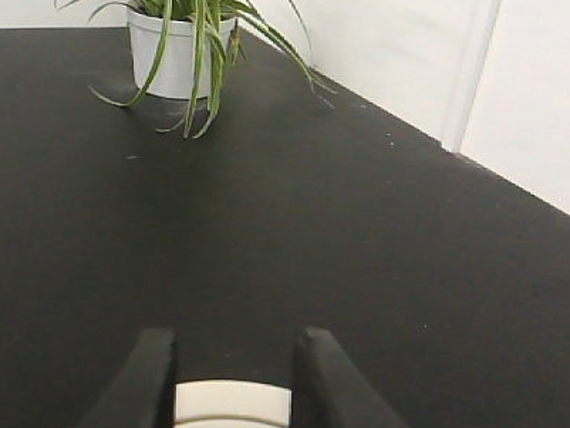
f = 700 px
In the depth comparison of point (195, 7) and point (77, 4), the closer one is point (195, 7).
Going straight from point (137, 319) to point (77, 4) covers 98.2 centimetres.
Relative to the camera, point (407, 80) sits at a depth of 116.0 centimetres.
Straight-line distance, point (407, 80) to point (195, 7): 37.1 centimetres.
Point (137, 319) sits 61.6 centimetres from the camera.
